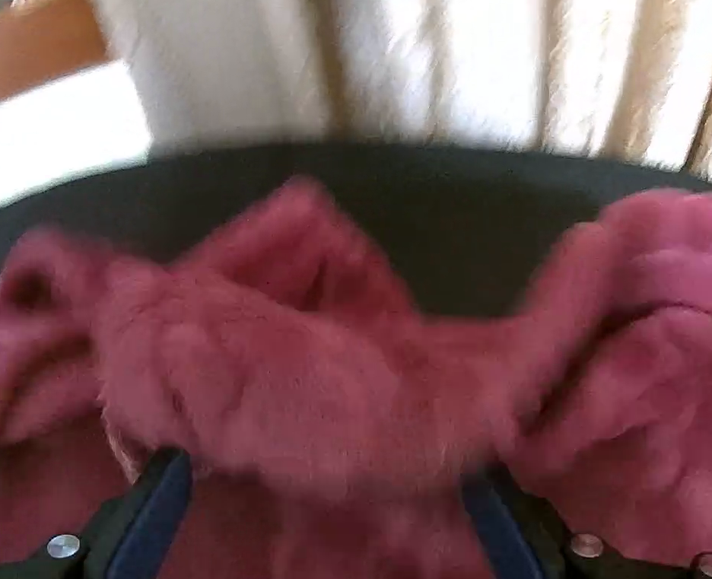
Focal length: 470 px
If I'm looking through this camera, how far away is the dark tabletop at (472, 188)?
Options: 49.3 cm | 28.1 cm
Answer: 28.1 cm
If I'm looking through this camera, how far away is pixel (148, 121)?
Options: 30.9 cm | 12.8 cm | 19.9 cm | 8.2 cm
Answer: 30.9 cm
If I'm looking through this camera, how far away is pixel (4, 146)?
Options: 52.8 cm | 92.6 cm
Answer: 52.8 cm
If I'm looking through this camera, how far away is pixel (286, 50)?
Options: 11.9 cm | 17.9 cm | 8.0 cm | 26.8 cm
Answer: 26.8 cm
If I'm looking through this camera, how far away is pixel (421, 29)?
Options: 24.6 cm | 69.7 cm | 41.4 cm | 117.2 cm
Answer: 24.6 cm
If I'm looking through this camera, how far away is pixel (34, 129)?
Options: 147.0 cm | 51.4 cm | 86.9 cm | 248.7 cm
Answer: 51.4 cm
